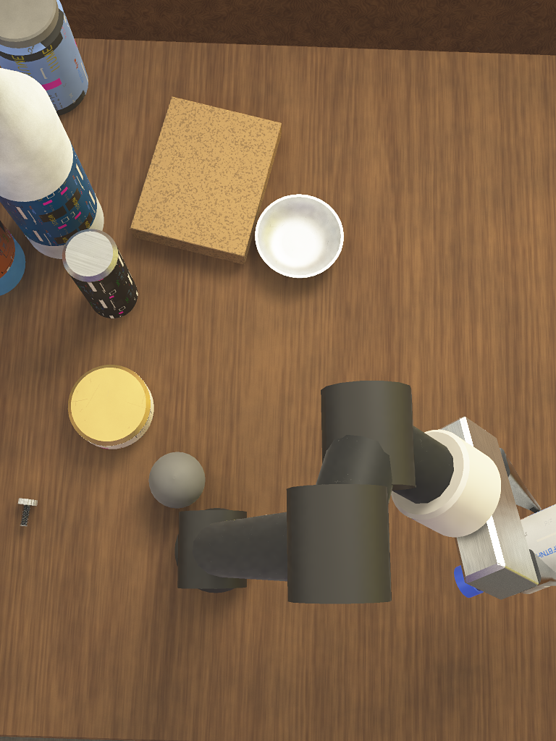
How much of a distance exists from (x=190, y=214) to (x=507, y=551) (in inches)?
19.73

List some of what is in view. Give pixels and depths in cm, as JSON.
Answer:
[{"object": "box", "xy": [207, 180], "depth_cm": 93.4}, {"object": "bolt", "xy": [26, 509], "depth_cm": 87.0}]

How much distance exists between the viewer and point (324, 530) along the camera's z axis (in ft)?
1.633

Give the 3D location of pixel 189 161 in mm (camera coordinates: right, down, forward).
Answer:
(-98, -231, 938)

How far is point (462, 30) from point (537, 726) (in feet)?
3.542

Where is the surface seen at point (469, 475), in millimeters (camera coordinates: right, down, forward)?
(136, 75, 606)

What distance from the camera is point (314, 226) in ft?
3.111

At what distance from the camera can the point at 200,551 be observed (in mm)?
731

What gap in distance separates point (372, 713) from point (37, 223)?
588 millimetres

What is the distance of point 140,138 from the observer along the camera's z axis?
97.4 cm

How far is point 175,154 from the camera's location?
94.0 cm

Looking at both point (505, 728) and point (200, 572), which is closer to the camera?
point (200, 572)

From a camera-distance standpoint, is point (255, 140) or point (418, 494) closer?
point (418, 494)

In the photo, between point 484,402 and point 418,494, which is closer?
point 418,494

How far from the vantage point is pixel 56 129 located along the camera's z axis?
737mm

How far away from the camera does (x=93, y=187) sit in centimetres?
96.0

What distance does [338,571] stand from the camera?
0.491 m

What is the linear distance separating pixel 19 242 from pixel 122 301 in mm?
157
